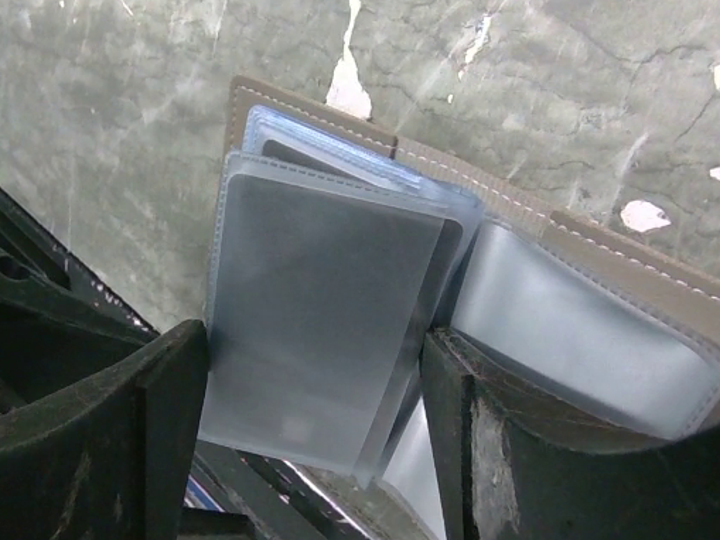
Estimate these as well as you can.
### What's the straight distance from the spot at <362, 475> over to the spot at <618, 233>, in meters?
0.098 m

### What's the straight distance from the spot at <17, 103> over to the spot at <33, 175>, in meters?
0.037 m

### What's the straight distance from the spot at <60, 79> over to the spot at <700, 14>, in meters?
0.244 m

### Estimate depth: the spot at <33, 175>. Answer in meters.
0.283 m

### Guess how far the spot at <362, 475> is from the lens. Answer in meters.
0.165 m

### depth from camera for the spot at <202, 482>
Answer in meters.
0.254 m

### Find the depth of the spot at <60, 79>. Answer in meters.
0.241 m

